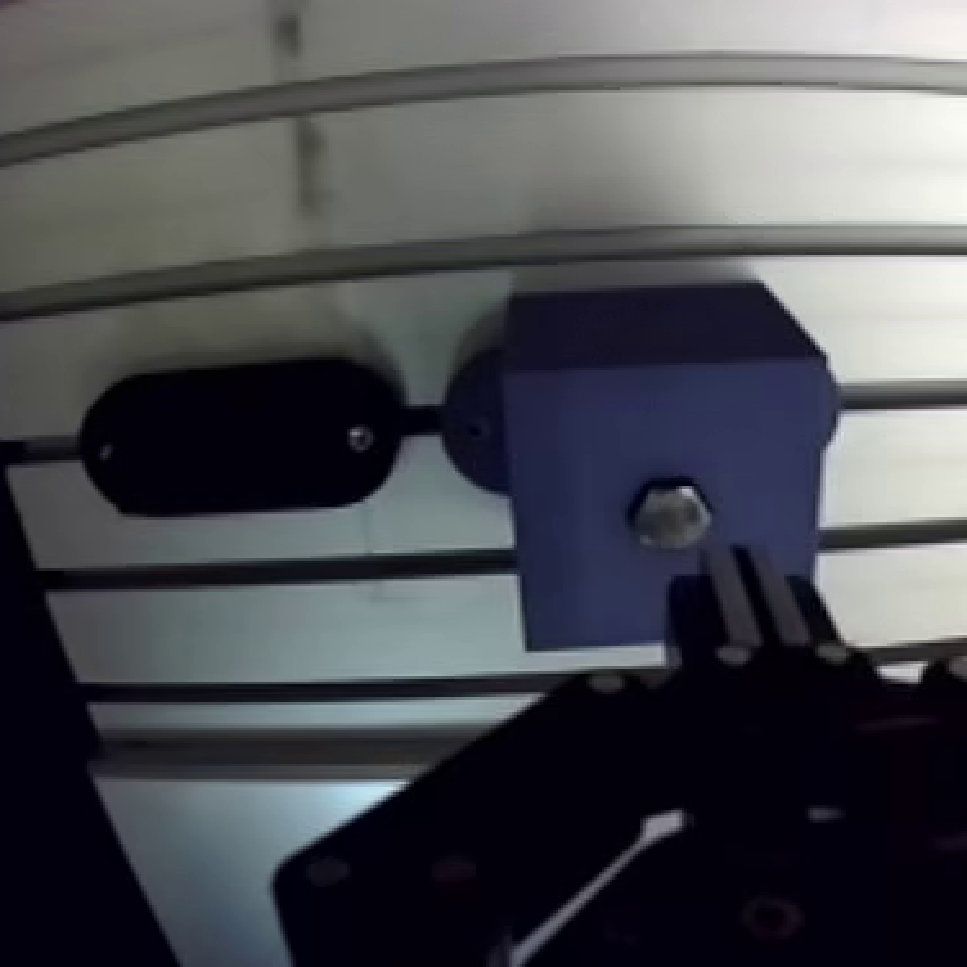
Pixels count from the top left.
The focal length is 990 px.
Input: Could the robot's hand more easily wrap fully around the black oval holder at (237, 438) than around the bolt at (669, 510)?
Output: No
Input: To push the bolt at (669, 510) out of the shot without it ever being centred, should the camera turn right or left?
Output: Left
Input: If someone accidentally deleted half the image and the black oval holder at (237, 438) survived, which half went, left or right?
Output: Right
